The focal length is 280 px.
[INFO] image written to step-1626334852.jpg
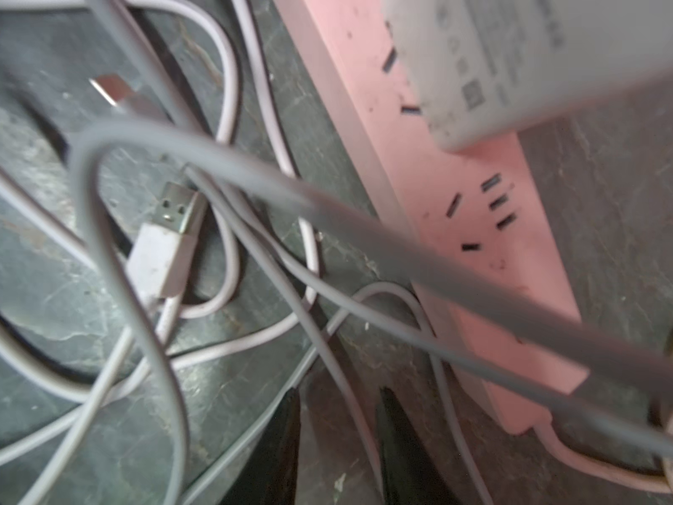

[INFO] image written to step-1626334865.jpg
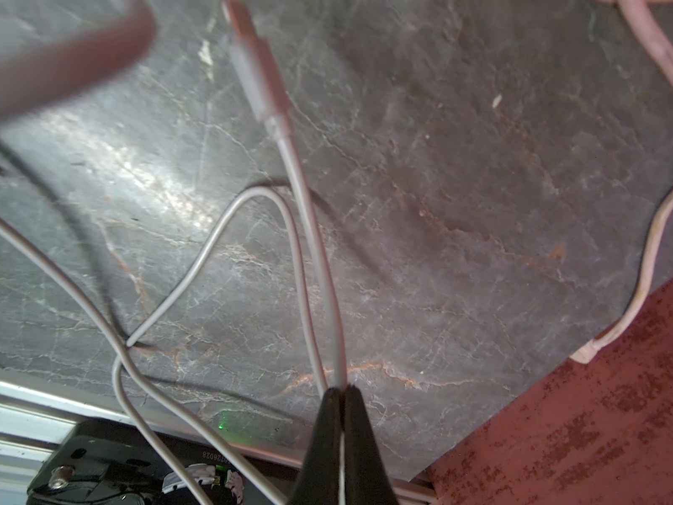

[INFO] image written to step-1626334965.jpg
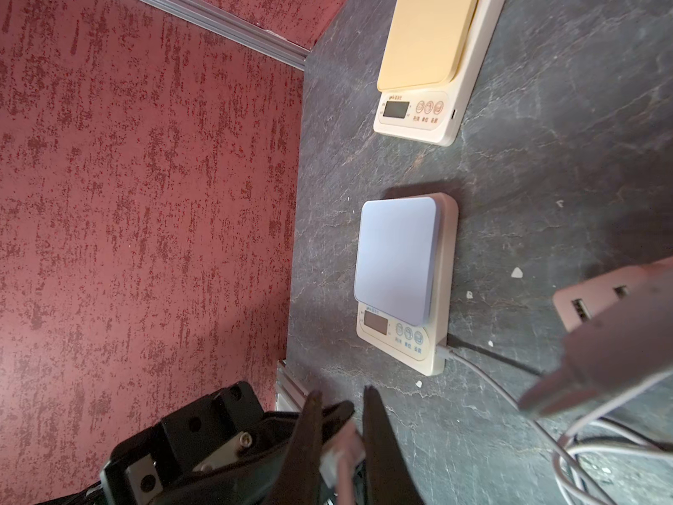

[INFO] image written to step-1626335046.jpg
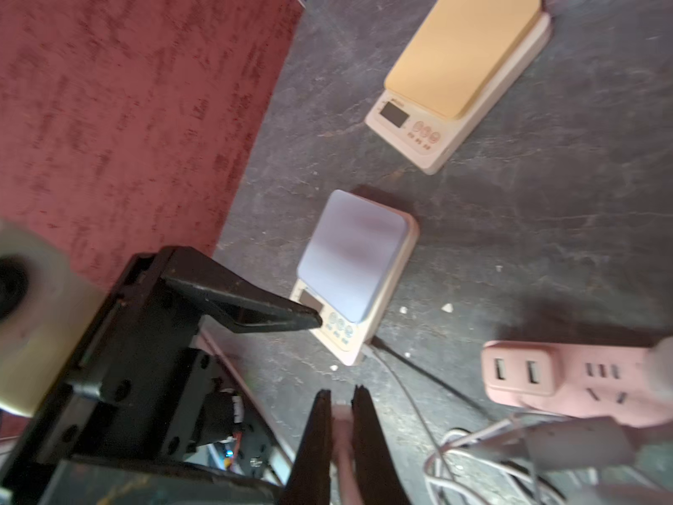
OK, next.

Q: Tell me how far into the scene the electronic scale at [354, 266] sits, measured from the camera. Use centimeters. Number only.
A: 32.9
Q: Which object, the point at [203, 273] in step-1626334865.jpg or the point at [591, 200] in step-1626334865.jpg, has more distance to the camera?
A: point at [591, 200] in step-1626334865.jpg
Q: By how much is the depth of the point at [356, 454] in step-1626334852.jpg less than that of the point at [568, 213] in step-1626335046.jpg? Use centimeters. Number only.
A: 12.5
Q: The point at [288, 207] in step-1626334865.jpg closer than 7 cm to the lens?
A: nope
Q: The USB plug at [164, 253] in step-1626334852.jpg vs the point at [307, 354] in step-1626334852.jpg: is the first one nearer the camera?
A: yep
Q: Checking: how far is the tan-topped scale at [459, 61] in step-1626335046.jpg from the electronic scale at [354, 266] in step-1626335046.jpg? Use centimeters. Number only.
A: 23.6
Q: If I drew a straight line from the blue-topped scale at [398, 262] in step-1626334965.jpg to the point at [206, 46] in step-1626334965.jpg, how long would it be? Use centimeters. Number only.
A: 64.6
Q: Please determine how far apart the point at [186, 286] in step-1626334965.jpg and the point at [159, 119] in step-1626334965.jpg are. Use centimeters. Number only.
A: 32.7
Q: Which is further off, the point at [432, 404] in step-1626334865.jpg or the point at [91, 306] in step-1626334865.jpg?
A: point at [432, 404] in step-1626334865.jpg
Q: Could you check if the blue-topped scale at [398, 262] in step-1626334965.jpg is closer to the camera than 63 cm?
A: yep
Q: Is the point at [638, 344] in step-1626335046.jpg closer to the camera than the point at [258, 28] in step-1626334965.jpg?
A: yep
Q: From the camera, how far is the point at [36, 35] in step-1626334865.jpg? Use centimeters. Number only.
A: 9.5
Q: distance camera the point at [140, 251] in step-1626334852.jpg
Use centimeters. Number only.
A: 8.2
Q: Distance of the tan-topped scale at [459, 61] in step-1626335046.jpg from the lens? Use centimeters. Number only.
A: 30.1
